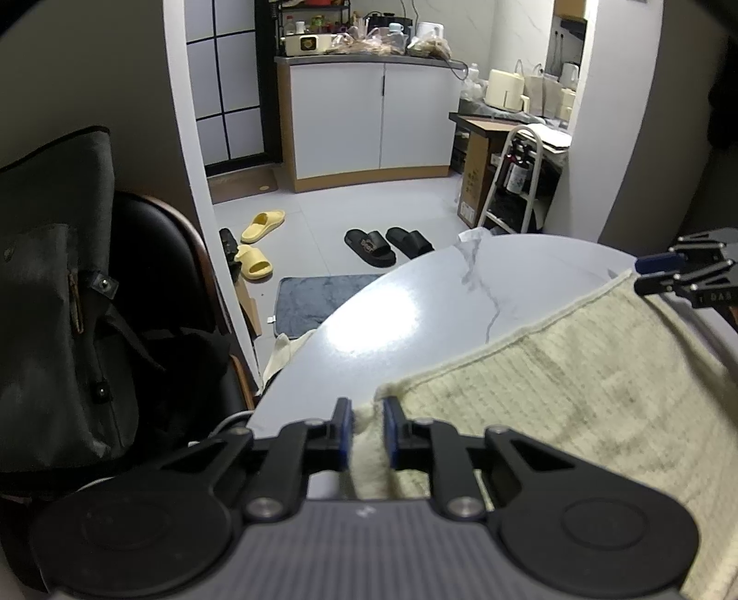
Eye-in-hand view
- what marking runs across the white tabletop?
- grey marble-style veins
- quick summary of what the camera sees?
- A gripper over a round white table with a pale cloth on it, a dark bag on a chair to the left, and a kitchen area with slippers on the floor behind.
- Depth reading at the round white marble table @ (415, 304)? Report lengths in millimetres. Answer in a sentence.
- Along the camera's viewing axis, the round white marble table @ (415, 304) is 228 millimeters out.
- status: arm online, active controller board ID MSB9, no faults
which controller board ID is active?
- The active controller board ID is MSB9.
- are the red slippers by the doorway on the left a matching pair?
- they're yellow, not red
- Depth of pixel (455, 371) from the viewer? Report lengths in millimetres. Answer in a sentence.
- The distance from the camera to pixel (455, 371) is 192 millimeters.
